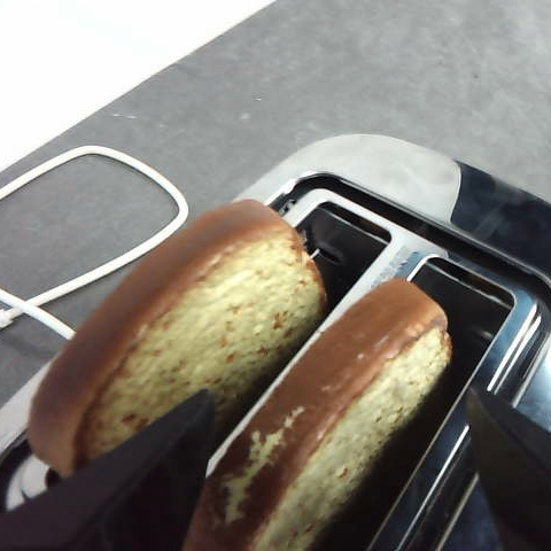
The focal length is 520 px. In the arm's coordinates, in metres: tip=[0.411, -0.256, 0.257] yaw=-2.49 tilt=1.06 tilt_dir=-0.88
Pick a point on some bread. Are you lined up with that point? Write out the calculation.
Bread: pixel (334, 442)
Spot straight below the gripper: (347, 406)
Offset right in the picture ~ -0.004 m
Offset up in the picture ~ -0.006 m
Picture right, in the arm's axes = (cos(yaw), sin(yaw)) = (cos(-2.49), sin(-2.49)) = (-0.795, -0.606)
Picture up, in the arm's axes = (-sin(yaw), cos(yaw)) = (0.606, -0.795)
Move = offset right * picture right + offset up * picture up = -0.004 * (-0.795, -0.606) + (-0.006) * (0.606, -0.795) = (0.000, 0.007) m
Target = tip + move = (0.411, -0.256) + (0.000, 0.007) = (0.411, -0.249) m
Distance to move = sqrt(0.000**2 + 0.007**2) = 0.007 m
Lined up (within 0.02 m)? 0.007 < 0.02, so yes
